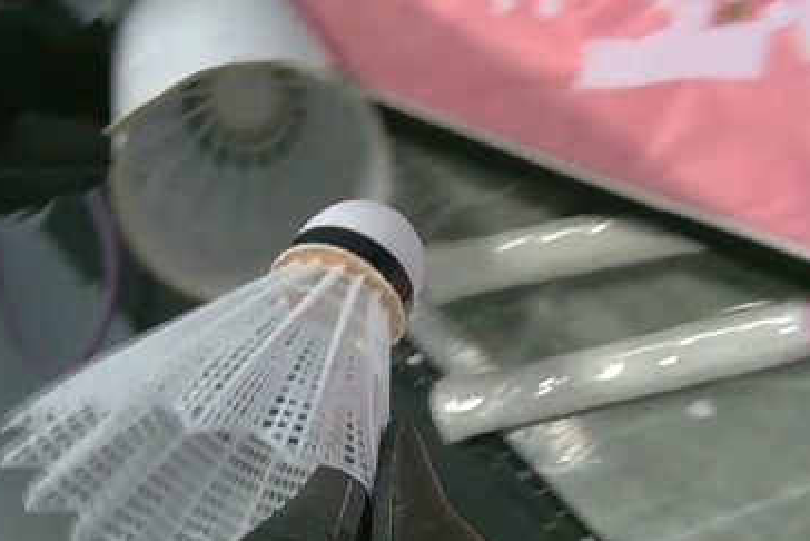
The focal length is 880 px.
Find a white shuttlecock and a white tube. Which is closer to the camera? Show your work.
White shuttlecock: at (190, 433), depth: about 13.3 cm
White tube: at (581, 243), depth: about 38.5 cm
Depths: 13.3 < 38.5
Closer: white shuttlecock
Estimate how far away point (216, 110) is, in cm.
23.3
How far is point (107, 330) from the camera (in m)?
0.532
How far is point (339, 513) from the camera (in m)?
0.101
